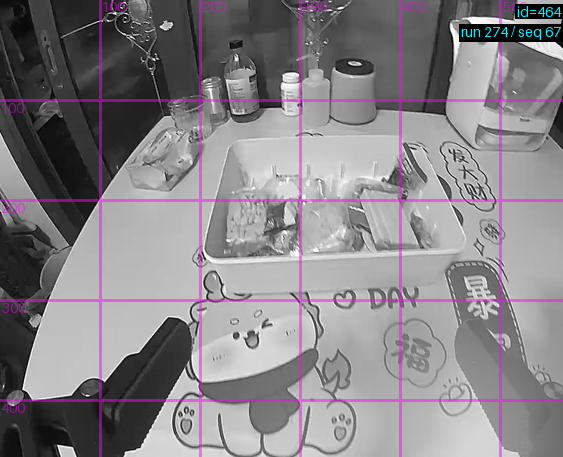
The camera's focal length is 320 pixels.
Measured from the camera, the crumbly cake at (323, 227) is 0.372 meters away.
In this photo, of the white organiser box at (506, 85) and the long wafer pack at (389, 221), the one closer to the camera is the long wafer pack.
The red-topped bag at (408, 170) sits 0.463 meters from the camera.
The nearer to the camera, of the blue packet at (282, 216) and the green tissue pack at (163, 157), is the blue packet.
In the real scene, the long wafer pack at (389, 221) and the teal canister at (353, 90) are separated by 0.360 meters, point to point.
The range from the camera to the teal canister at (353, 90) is 0.610 meters.
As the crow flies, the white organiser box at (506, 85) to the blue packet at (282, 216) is 0.550 meters.
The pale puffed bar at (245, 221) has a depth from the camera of 0.423 meters.
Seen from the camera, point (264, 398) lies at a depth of 0.313 meters.
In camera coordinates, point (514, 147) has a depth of 0.575 meters.
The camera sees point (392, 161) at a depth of 0.512 meters.
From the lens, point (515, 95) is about 0.487 meters away.
